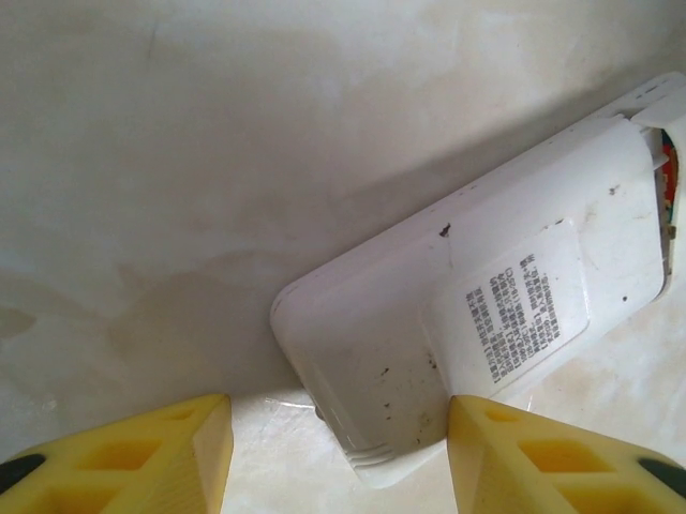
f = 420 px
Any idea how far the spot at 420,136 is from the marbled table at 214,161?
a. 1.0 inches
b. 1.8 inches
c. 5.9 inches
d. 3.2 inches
b. 1.8 inches
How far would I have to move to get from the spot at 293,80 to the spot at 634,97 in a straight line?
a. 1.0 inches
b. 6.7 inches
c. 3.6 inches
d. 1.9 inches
c. 3.6 inches
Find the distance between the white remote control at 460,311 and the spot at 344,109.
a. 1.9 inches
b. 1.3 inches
a. 1.9 inches
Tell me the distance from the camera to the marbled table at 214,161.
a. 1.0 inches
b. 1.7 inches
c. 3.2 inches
c. 3.2 inches
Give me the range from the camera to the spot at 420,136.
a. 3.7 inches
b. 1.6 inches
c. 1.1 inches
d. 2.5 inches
a. 3.7 inches
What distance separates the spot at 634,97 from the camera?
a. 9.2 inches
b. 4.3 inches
b. 4.3 inches
